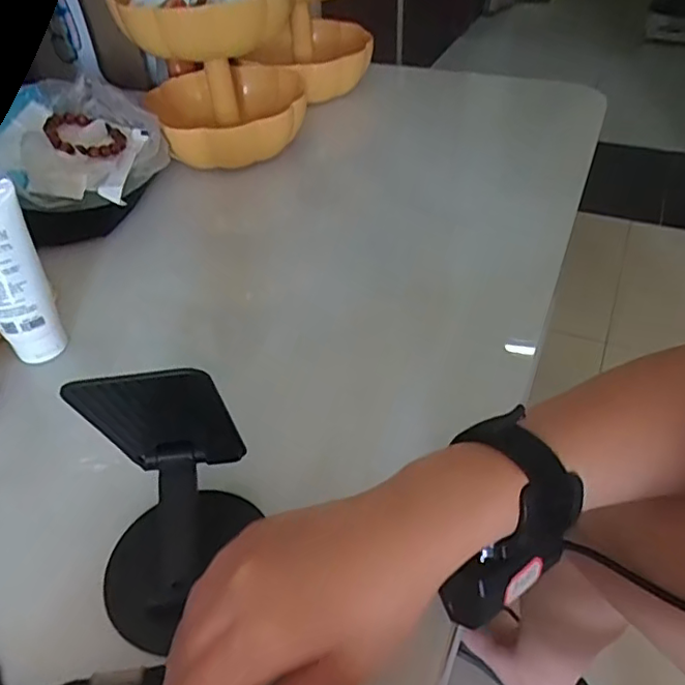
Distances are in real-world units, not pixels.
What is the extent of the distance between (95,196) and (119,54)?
261mm

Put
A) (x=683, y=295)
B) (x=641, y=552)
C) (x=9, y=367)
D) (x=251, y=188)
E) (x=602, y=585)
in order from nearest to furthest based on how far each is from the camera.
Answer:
(x=641, y=552)
(x=602, y=585)
(x=9, y=367)
(x=251, y=188)
(x=683, y=295)

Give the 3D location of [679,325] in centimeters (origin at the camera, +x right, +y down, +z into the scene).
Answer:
(72.5, -3.7, 128.1)

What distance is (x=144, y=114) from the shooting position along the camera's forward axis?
58.5 centimetres

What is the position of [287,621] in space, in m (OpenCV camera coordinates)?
(-0.019, 0.098, 0.210)

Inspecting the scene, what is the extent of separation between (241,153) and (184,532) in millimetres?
433

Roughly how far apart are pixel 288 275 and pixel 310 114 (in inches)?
7.56

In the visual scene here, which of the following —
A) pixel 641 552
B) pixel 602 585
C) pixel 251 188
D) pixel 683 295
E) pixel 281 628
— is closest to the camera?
pixel 281 628

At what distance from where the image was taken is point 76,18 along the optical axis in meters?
0.669

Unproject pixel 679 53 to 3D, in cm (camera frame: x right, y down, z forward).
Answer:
(93.4, -80.2, 165.2)

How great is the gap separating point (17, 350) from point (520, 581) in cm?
38.2

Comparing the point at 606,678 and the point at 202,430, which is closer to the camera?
the point at 202,430

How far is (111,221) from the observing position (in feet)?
1.887

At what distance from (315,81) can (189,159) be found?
0.217 meters

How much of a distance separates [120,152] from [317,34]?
0.375m

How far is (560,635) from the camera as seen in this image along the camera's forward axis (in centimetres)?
49.4

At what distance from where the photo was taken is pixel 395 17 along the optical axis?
1.291m

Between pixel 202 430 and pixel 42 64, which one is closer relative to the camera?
pixel 202 430

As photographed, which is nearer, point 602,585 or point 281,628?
point 281,628

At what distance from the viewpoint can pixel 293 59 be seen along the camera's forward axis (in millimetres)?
759

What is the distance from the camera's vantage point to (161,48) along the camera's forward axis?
0.552 m

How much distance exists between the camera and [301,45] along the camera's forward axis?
743mm

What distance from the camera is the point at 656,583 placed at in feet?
1.120
